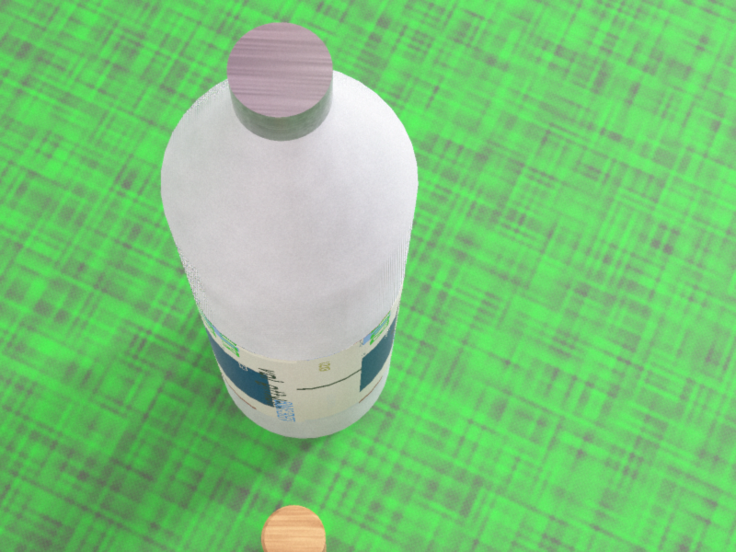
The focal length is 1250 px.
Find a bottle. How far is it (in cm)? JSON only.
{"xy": [293, 230], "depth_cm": 39.4}
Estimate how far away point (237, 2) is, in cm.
71.4
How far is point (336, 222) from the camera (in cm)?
39.7
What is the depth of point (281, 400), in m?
0.557
